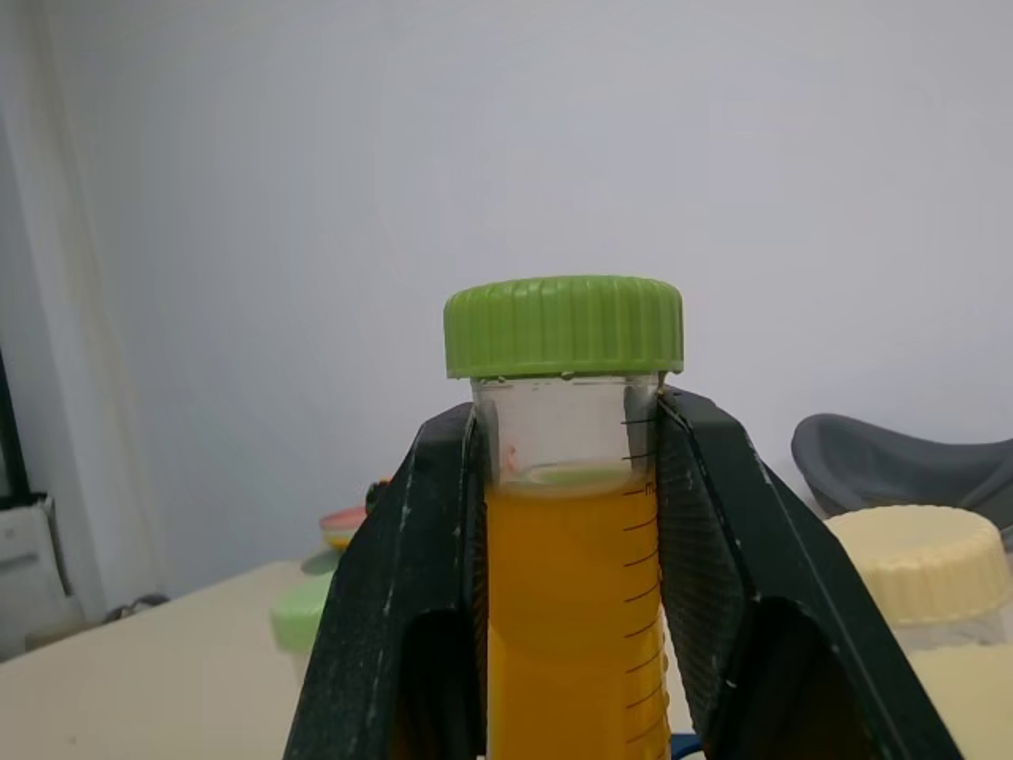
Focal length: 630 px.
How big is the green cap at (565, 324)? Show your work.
True size ~ 3.2 cm
Edges: (445, 329), (681, 321)
Size in pixels = sqrt((681 - 445)**2 + (329 - 321)**2) = 236 px
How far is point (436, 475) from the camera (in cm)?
7.4
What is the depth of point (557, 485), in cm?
8.3
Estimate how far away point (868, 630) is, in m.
0.06
